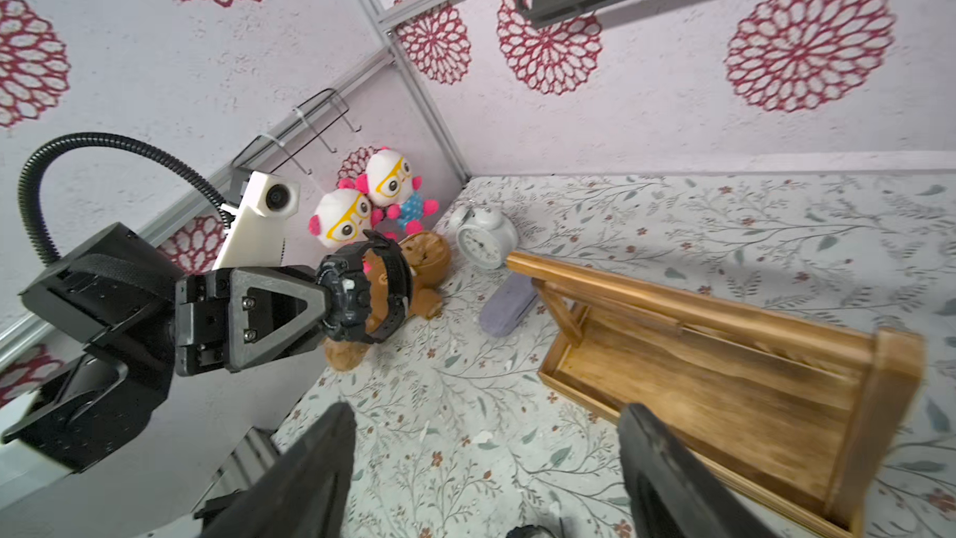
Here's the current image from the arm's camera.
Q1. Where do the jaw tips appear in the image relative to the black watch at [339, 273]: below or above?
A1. below

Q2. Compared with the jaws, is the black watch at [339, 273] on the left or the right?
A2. left

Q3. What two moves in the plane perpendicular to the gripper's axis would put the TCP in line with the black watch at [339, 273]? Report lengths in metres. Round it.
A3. left: 0.11 metres; down: 0.05 metres

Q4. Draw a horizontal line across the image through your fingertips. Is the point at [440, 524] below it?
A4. yes

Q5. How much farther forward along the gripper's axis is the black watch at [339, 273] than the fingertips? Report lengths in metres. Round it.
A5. 0.14 metres

